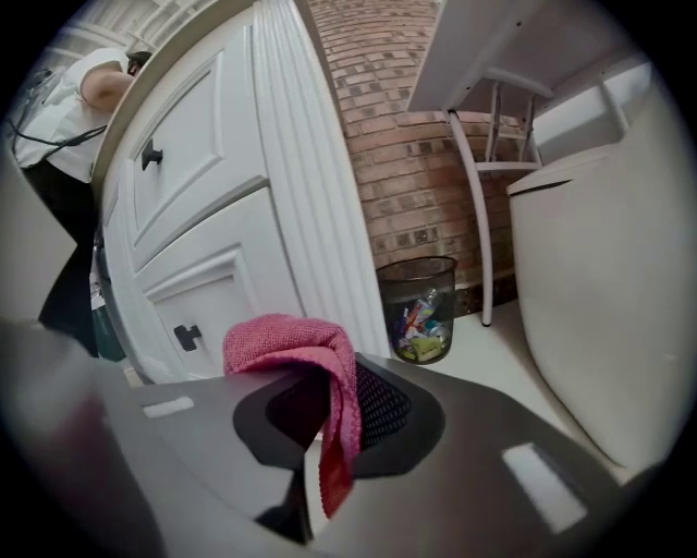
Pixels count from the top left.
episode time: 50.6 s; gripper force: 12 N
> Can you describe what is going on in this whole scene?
A gripper in the foreground is holding a pink cloth in front of a white cabinet with dark handles. Behind it are a brick wall and a dark mesh bin with some rubbish inside, with pale furniture to the right. Part of a person in a white top and dark trousers can be seen on the left.
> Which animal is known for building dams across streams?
Beavers are known for building dams across streams.
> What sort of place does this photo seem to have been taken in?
It appears to be an indoor room with white furniture and a pale floor.
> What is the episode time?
50.6 s
> checking depth order, the cloth @ 292,339 or the brick wall @ 404,141 nearer the camera?
The cloth
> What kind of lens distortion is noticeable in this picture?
It has a strong fisheye distortion, with curved lines and dark, rounded corners.
